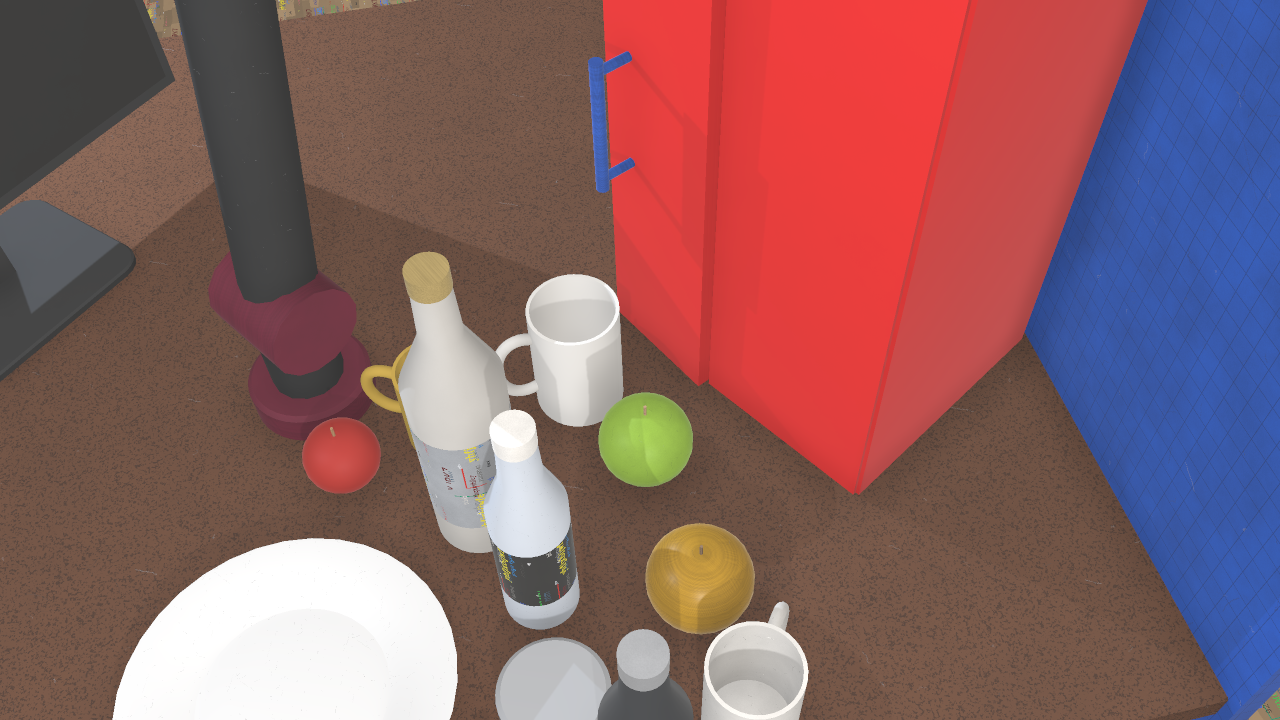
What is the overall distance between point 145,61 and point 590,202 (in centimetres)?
46.2

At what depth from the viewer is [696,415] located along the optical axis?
105.0 centimetres

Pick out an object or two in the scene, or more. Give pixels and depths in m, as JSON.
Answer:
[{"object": "bottle", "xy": [451, 403], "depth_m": 0.816}]

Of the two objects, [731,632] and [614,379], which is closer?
[731,632]

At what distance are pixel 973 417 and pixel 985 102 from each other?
0.407m

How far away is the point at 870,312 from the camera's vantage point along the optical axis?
2.732 feet

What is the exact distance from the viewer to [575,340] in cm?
106.9

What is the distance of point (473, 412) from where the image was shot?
2.704 feet

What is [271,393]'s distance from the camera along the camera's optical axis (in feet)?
3.379

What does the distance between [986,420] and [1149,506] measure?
0.509 ft

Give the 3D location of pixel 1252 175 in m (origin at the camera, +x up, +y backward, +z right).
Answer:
(0.116, -0.746, 0.386)

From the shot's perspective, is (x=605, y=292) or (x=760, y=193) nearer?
(x=760, y=193)

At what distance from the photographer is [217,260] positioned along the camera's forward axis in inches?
46.38

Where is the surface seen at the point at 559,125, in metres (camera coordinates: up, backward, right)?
(0.257, -1.295, -0.088)

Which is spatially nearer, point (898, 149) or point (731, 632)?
point (898, 149)

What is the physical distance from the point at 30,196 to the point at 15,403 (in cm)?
27.9

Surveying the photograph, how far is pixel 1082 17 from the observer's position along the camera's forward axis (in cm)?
73.9

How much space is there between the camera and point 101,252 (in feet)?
3.851
